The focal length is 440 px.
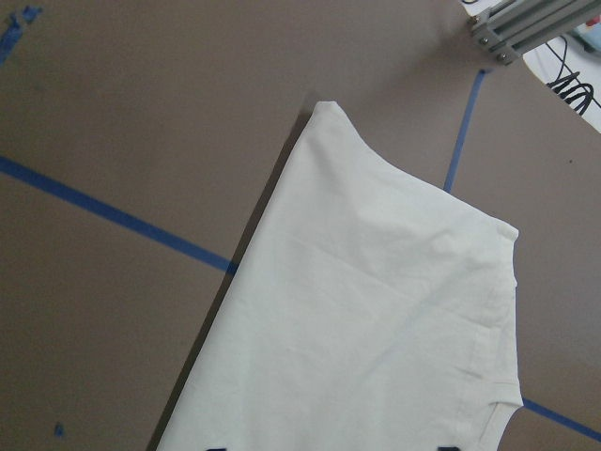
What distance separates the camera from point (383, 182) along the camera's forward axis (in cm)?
43.1

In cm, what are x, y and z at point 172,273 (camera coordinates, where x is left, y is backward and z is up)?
(9.7, -32.8, -3.4)

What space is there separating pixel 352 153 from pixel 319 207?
2.64 inches

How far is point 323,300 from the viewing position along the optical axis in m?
0.381

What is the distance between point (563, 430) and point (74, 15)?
640 millimetres

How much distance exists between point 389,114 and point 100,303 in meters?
0.320

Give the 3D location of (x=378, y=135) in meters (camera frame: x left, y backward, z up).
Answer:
(-0.078, -0.438, 0.092)

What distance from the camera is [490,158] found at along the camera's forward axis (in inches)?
20.07

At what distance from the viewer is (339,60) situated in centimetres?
42.9

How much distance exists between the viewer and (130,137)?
1.080 ft

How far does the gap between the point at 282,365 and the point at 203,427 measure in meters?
0.075

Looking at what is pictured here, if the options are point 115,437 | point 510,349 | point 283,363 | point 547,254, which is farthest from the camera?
point 547,254

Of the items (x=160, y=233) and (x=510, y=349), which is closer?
(x=160, y=233)

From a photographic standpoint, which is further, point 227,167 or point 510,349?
point 510,349

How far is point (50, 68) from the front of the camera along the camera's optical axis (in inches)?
12.22

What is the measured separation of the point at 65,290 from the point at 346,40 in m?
0.338

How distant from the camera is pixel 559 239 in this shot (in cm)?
54.8

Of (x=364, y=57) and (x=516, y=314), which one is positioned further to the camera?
(x=516, y=314)

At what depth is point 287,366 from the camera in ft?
1.171

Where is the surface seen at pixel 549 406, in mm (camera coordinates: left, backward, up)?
(-285, -498, -204)

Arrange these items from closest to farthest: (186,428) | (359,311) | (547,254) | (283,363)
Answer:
(186,428) → (283,363) → (359,311) → (547,254)

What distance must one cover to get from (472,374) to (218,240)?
0.294 m

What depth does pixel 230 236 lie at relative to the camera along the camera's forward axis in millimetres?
352
